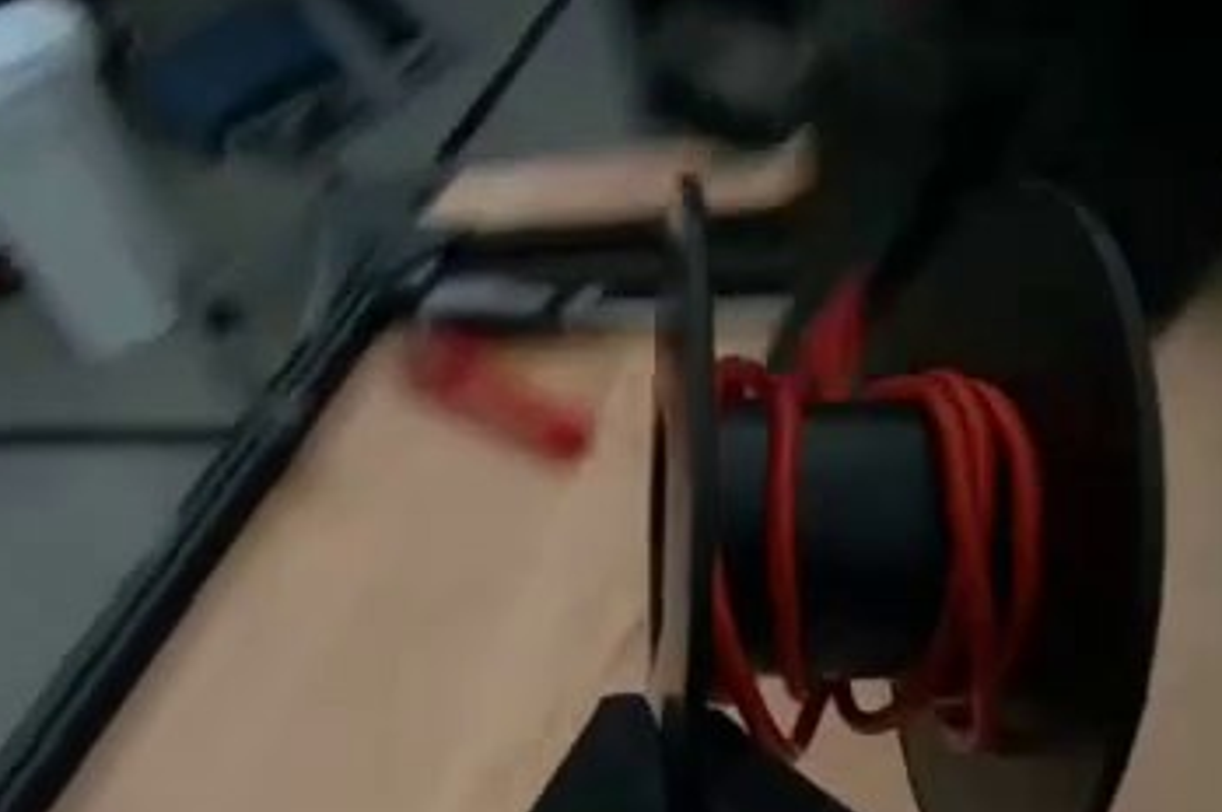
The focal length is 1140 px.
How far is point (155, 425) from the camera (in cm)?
224.4
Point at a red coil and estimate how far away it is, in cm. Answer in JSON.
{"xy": [971, 656], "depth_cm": 11.6}
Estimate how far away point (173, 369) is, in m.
2.386
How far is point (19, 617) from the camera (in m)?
1.921
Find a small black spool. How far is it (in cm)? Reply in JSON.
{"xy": [1010, 313], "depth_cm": 12.1}
